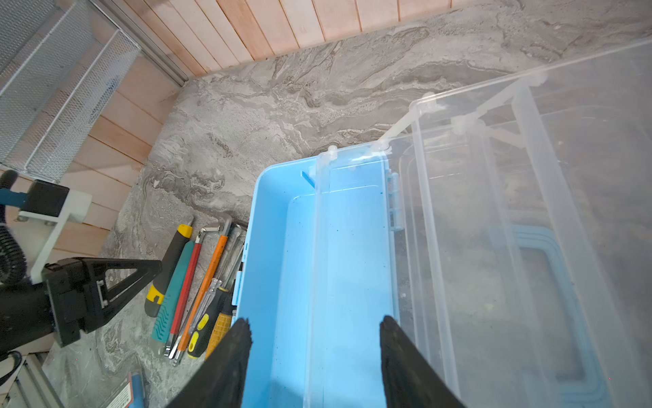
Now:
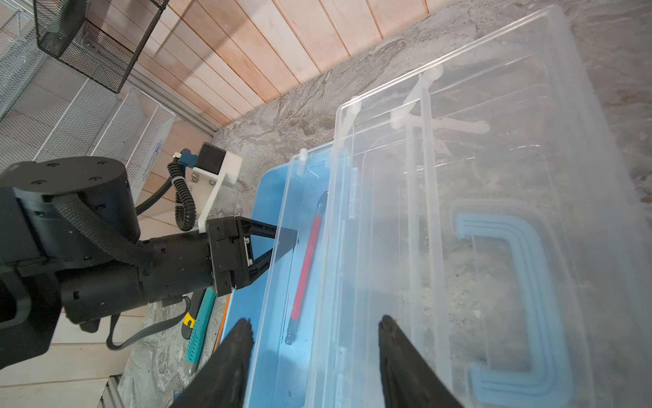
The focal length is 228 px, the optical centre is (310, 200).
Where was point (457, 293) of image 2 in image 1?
[471, 286]
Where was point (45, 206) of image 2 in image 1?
moved
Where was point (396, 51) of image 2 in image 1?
[418, 38]
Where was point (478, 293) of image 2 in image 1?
[491, 288]
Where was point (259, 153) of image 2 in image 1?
[248, 117]
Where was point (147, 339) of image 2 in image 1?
hidden
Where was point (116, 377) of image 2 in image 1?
[38, 355]
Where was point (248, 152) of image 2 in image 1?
[232, 113]
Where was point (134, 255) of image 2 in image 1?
moved
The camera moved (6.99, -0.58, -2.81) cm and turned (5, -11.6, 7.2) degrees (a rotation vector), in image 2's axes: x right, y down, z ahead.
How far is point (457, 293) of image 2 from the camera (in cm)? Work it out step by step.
In image 1: (471, 286)
Lens distortion: small
Corrected for the turn = (471, 286) rotated by (-5, 11.6, -7.2) degrees = (576, 300)
Shift in x = 576 - 457 = 119 px
Pixels from centre = 576 - 310 = 266 px
Depth = (focal length * move right - pixels from centre * move ahead) / shift = (228 * 6.99 - 266 * (-2.81)) / 119 = (1593.72 - (-747.46)) / 119 = 2341.18 / 119 = 19.7 cm
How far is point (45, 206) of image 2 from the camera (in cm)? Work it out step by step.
In image 1: it moved, so can't triangulate
Depth ≈ 14.2 cm
